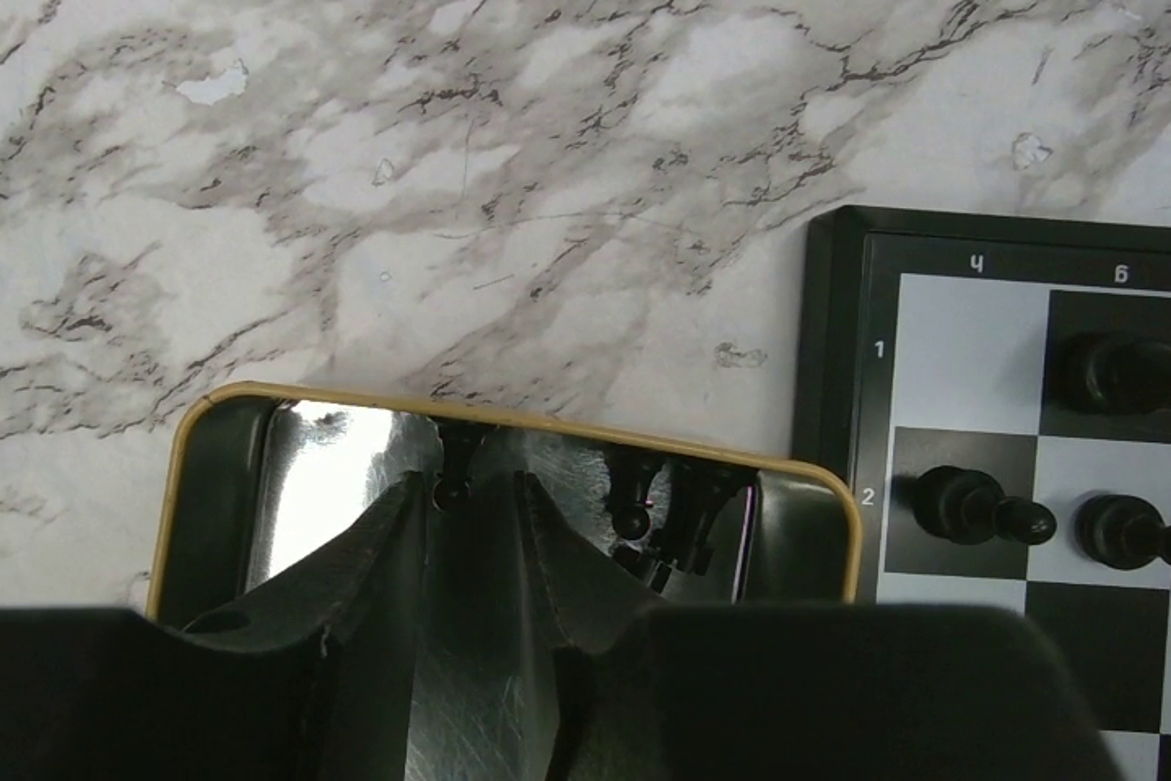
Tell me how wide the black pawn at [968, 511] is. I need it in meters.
Around 0.014 meters
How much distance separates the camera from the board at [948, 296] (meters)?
Around 0.150 meters
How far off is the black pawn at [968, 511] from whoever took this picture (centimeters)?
Around 14.3 centimeters
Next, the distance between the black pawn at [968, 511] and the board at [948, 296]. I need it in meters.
Around 0.045 meters
